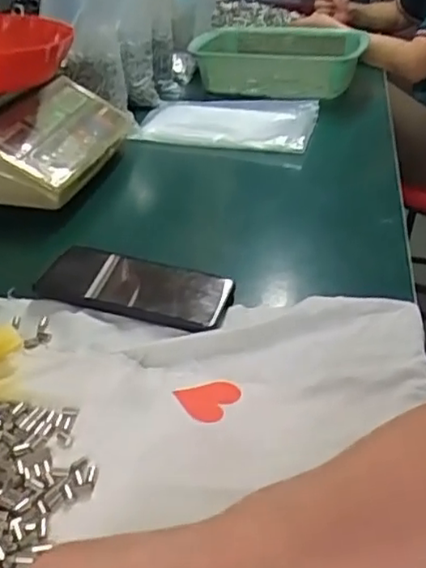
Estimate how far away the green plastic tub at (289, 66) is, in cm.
114.1
